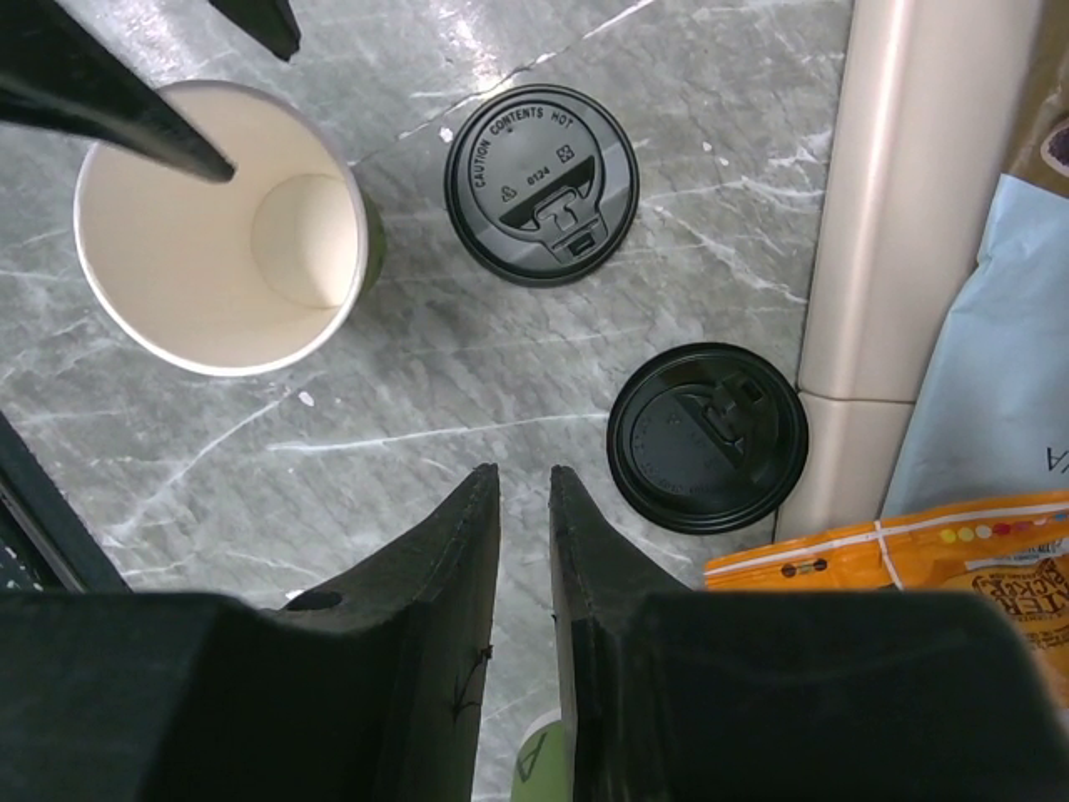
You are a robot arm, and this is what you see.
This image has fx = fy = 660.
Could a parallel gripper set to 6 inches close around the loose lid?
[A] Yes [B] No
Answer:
A
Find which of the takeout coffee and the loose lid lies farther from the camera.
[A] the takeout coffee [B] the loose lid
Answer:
B
